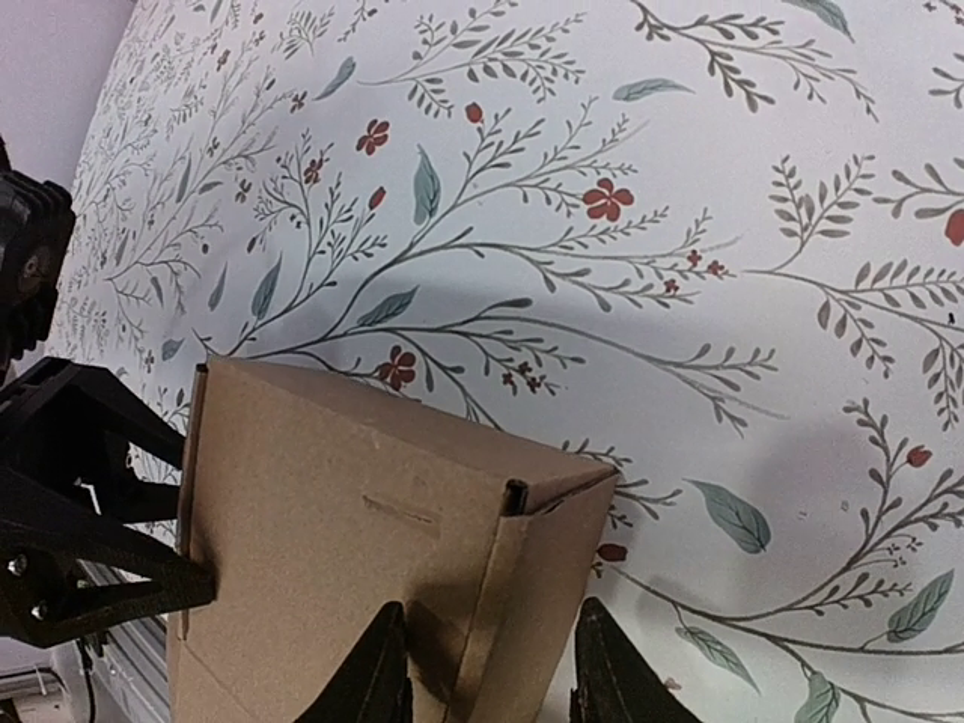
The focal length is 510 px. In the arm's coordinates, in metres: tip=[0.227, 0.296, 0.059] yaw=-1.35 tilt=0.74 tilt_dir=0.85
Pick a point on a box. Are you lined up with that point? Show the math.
Box: at (339, 497)
Where the gripper would land if lowered vertically: (490, 623)
Error right in the image ≈ -0.032 m
Error up in the image ≈ 0.025 m
Image right, in the arm's axes = (cos(yaw), sin(yaw)) = (cos(-1.35), sin(-1.35)) = (0.219, -0.976)
Image up, in the arm's axes = (-sin(yaw), cos(yaw)) = (0.976, 0.219)
Move = error right · image right + error up · image up = -0.032 · (0.219, -0.976) + 0.025 · (0.976, 0.219) = (0.017, 0.037) m
Goal = tip + move = (0.227, 0.296) + (0.017, 0.037) = (0.244, 0.333) m
Length of the move = √(0.017² + 0.037²) = 0.041 m
Lined up (within 0.02 m)? 0.041 ≥ 0.02, so no
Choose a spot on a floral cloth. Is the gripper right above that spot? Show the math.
Floral cloth: at (648, 237)
Where the gripper would land if lowered vertically: (490, 623)
Error right in the image ≈ 0.027 m
Error up in the image ≈ 0.090 m
Image right, in the arm's axes = (cos(yaw), sin(yaw)) = (cos(-1.35), sin(-1.35)) = (0.219, -0.976)
Image up, in the arm's axes = (-sin(yaw), cos(yaw)) = (0.976, 0.219)
Move = error right · image right + error up · image up = 0.027 · (0.219, -0.976) + 0.090 · (0.976, 0.219) = (0.094, -0.007) m
Goal = tip + move = (0.227, 0.296) + (0.094, -0.007) = (0.321, 0.289) m
Length of the move = √(0.094² + (-0.007)²) = 0.094 m
Lined up (within 0.02 m)? 0.094 ≥ 0.02, so no
